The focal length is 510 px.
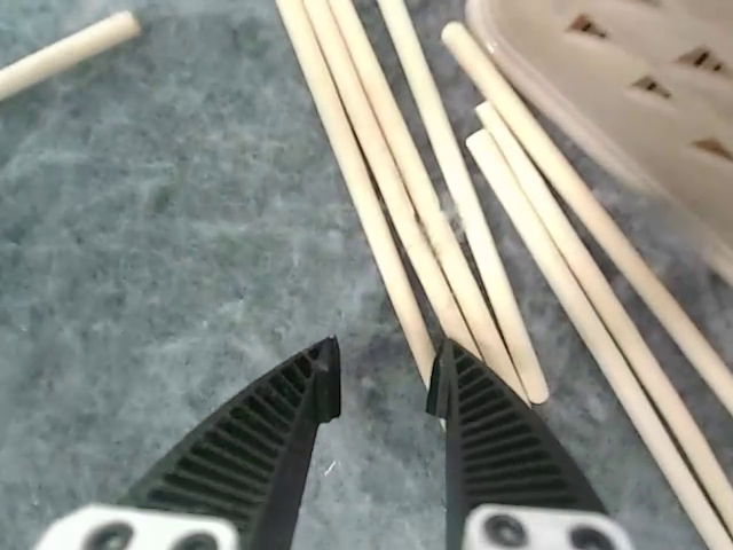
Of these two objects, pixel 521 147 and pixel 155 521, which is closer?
pixel 155 521

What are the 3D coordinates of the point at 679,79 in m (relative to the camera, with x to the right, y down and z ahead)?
(0.048, -0.031, 0.082)

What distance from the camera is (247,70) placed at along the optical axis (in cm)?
12.3

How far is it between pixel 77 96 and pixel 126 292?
4.8cm

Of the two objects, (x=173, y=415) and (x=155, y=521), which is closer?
(x=155, y=521)

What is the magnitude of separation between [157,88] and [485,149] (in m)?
0.079

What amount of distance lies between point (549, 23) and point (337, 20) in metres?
0.049

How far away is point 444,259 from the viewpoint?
0.398 feet

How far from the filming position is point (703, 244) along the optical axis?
0.394ft

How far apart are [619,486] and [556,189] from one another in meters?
0.076

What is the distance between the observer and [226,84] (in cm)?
12.3

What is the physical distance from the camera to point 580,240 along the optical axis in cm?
12.2

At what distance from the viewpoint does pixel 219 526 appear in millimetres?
73

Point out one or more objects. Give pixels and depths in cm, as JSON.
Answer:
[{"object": "loose chopsticks", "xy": [424, 206], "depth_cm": 12.1}]

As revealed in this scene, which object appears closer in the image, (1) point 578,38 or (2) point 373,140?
(1) point 578,38

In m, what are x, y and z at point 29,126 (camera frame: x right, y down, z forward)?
(-0.084, -0.036, 0.125)

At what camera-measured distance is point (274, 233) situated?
0.126 metres

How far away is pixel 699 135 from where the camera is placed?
3.54 inches
